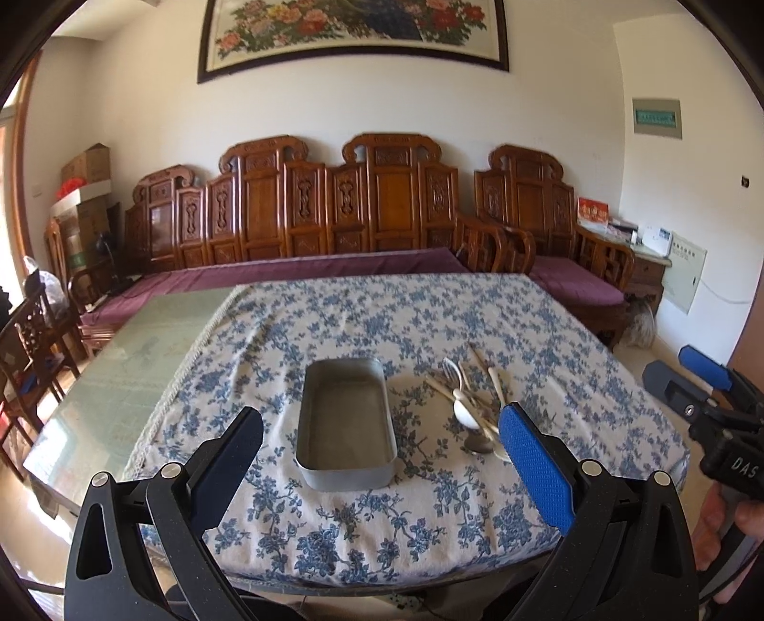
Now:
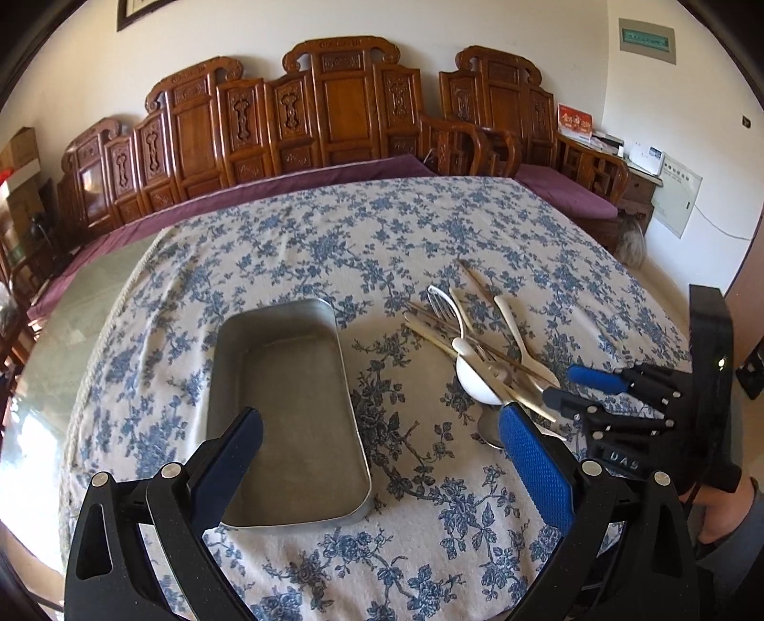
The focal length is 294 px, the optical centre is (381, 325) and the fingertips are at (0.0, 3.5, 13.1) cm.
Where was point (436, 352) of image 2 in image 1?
[443, 399]
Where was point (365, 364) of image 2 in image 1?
[397, 402]
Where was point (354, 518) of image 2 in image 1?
[380, 482]
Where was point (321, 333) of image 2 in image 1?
[372, 381]
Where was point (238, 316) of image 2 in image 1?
[316, 364]
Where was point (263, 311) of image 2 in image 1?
[335, 362]
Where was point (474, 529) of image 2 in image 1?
[456, 501]
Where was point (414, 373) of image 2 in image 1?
[428, 410]
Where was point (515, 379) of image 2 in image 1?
[494, 418]
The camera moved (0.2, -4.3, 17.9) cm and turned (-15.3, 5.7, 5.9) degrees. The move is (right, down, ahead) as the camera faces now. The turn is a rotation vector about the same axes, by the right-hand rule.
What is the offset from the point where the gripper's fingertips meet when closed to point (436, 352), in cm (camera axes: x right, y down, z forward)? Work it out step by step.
In image 1: (443, 399)
Lens distortion: too large to triangulate
Depth by eye ≈ 30.8 cm
Right of the camera ≈ 5.9 cm
Down from the camera ≈ 2.9 cm
Offset = (right, down, depth) - fingertips = (5.9, 2.9, 30.8) - (0.0, 3.5, 13.1) = (5.9, -0.6, 17.7) cm
Between the fingers? no
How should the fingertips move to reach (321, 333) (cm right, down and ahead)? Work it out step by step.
In image 1: (372, 381)
Lens distortion: too large to triangulate
Depth by eye ≈ 31.9 cm
Right of the camera = (x - centre x) · depth / focal length = (321 - 381) · 31.9 / 294 = -6.5 cm
Down from the camera = (y - centre y) · depth / focal length = (333 - 325) · 31.9 / 294 = 0.9 cm
Offset = (right, down, depth) - fingertips = (-6.5, 0.9, 31.9) - (0.0, 3.5, 13.1) = (-6.5, -2.6, 18.8) cm
Between the fingers? no
